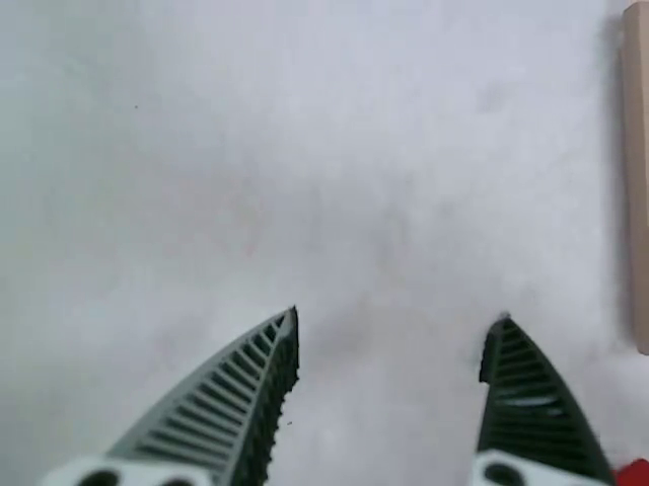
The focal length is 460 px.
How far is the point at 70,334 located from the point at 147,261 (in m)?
0.04

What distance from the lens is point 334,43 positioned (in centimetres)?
14.9

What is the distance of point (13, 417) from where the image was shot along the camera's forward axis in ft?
0.52

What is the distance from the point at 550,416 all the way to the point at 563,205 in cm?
8.7

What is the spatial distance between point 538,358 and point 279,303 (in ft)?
0.27

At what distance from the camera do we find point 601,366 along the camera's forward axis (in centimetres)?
15.8

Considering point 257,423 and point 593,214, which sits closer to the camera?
point 257,423

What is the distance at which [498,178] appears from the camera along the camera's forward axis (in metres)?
0.15

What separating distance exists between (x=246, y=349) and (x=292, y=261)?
0.05m

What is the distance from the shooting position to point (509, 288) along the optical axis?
0.510 ft

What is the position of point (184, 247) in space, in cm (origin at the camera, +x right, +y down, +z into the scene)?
(-4.7, 0.1, 15.4)

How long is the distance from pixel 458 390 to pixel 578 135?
3.72 inches

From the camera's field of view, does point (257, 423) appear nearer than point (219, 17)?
Yes

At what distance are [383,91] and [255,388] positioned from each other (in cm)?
10.2

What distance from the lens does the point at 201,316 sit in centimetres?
15.6

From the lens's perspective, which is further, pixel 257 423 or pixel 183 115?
pixel 183 115

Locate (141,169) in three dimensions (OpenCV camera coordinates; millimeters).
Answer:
(-60, -25, 152)

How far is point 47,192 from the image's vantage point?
6.03 inches

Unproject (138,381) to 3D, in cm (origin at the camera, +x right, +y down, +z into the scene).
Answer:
(-6.3, 4.7, 15.7)

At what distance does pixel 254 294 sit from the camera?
0.15 meters

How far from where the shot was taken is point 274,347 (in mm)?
108
